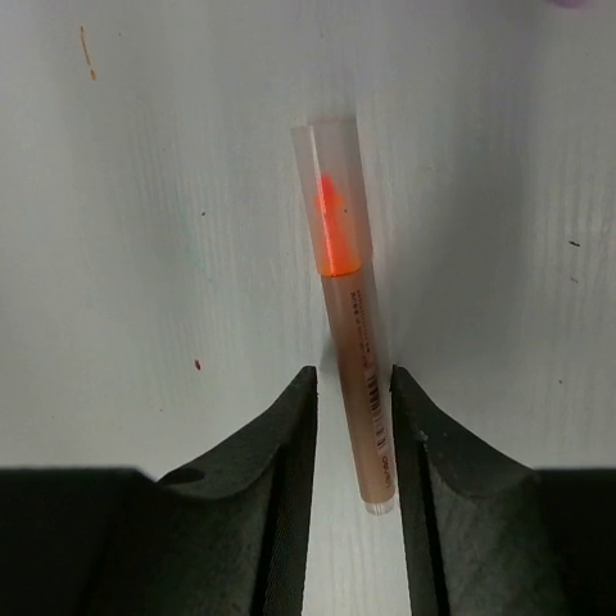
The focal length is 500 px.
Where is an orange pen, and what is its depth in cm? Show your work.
Position in the image: (352, 321)
Edge pixels: (328, 319), (379, 311)
Size in the image = sqrt((379 - 328)^2 + (319 - 311)^2) = 52 px
True size ≈ 1.5 cm
Distance = focal length * true size / size in the image = 500 * 1.5 / 52 = 14.4 cm
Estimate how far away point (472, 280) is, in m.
0.14
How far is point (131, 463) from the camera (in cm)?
19.4
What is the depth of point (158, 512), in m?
0.04
